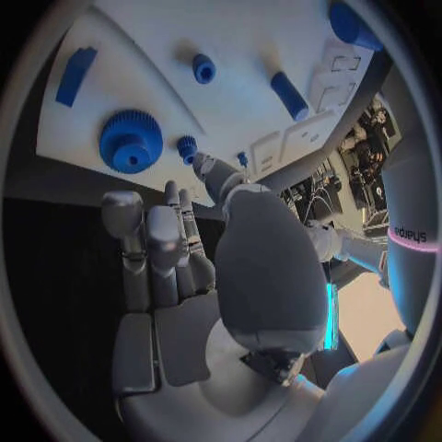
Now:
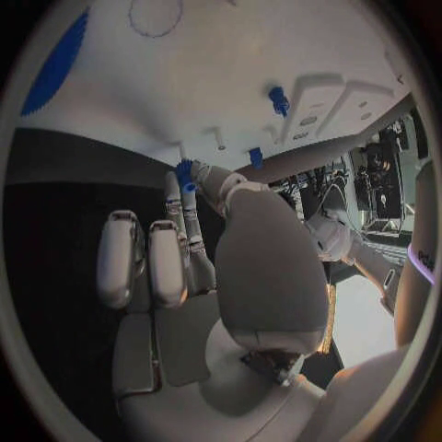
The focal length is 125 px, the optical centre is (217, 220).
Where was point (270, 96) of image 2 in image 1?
[237, 157]
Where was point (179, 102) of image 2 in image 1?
[191, 171]
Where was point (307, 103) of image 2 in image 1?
[261, 152]
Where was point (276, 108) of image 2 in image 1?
[241, 163]
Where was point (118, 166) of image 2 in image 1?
[152, 202]
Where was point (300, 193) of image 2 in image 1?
[296, 206]
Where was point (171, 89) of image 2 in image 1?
[188, 167]
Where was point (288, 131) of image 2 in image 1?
[257, 168]
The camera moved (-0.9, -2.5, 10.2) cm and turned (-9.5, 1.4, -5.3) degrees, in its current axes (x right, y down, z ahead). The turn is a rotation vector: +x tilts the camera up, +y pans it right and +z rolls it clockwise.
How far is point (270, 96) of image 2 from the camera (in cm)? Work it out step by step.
Same point in image 1: (237, 157)
Lens distortion: too large to triangulate
Estimated depth ≈ 8.7 cm
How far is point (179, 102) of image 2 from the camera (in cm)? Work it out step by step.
Same point in image 1: (191, 171)
Lens distortion: too large to triangulate
Estimated depth ≈ 7.6 cm
